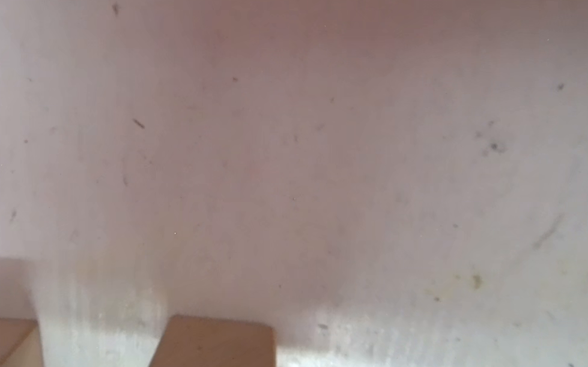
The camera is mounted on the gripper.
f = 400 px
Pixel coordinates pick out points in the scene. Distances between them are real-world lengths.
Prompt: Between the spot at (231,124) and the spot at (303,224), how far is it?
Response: ~0.030 meters.

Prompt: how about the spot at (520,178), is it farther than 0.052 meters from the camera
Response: Yes.

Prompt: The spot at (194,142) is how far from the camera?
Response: ~0.097 meters.

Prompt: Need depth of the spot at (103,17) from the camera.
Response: ~0.088 meters.

